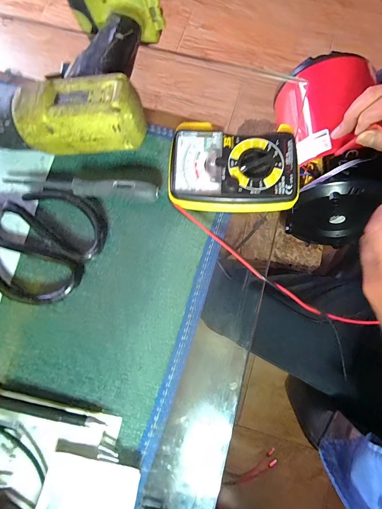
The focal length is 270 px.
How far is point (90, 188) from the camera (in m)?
0.24
